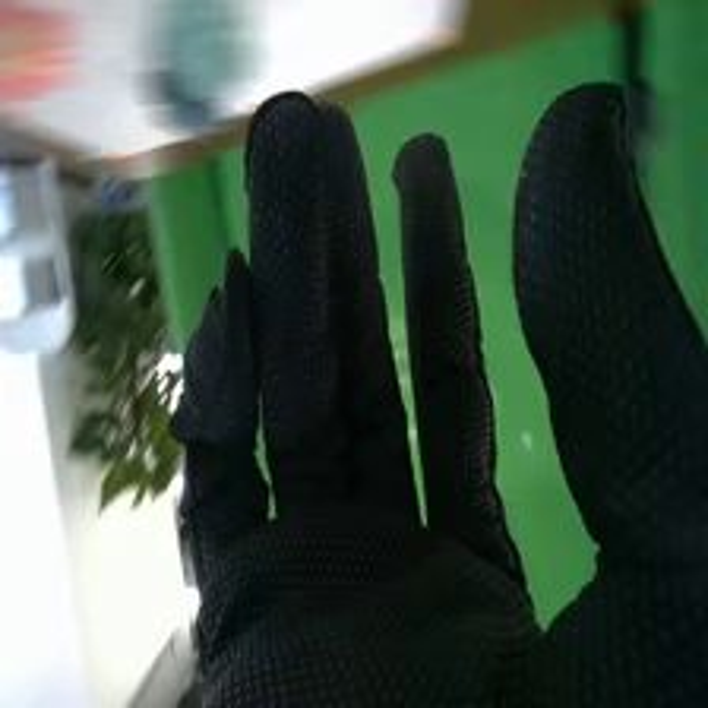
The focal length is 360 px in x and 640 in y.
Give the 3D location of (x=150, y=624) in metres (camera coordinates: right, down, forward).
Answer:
(-1.650, 1.222, 2.816)

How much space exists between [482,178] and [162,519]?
2.952m

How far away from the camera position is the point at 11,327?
2.027m

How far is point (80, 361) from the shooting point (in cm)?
232.0

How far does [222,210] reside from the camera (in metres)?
1.269

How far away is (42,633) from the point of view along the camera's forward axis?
2.253 meters

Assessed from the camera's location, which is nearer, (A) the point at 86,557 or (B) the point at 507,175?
(B) the point at 507,175

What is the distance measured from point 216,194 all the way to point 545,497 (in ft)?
4.163

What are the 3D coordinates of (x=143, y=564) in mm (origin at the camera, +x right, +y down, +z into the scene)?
(-1671, 937, 2769)

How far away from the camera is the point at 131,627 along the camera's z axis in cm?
264.2

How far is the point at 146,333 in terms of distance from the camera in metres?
2.493

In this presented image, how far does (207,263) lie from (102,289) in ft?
5.209

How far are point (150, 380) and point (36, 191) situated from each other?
89.1 cm

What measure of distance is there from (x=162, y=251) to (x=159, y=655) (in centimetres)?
252.6

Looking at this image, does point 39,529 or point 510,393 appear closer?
point 510,393

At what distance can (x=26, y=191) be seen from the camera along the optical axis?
2.073m

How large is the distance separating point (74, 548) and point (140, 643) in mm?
717

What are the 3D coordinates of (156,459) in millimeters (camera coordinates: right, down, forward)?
(-1463, 445, 2583)

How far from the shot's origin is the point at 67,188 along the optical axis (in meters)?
2.244

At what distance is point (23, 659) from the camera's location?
225.8cm

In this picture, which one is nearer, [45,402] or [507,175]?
[507,175]
